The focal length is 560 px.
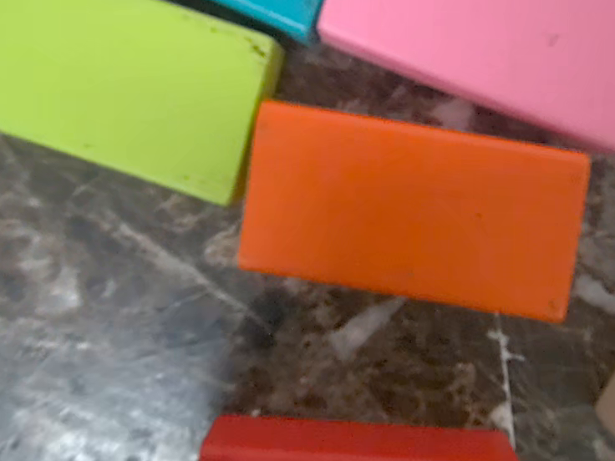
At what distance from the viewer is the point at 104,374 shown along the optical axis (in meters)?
0.124

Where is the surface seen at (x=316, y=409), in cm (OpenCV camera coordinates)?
(0.2, 3.4, 12.0)

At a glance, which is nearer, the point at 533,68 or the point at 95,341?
the point at 533,68

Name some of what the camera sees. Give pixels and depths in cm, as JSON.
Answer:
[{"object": "orange wooden brick", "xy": [411, 214], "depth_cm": 9.9}]

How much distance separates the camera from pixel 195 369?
4.79 inches

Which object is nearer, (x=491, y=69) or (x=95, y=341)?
(x=491, y=69)

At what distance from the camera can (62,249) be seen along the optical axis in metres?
0.122

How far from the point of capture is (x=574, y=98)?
94mm

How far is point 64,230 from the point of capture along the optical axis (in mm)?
121

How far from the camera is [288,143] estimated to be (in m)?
0.099

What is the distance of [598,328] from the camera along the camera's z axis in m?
0.112

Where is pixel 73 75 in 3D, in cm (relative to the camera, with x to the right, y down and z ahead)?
(-4.1, -2.6, 10.2)

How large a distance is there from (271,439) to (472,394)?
4.2 centimetres

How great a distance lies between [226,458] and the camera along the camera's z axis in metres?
0.107

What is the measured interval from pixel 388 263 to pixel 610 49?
5.2 centimetres

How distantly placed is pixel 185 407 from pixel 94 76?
6.5 cm
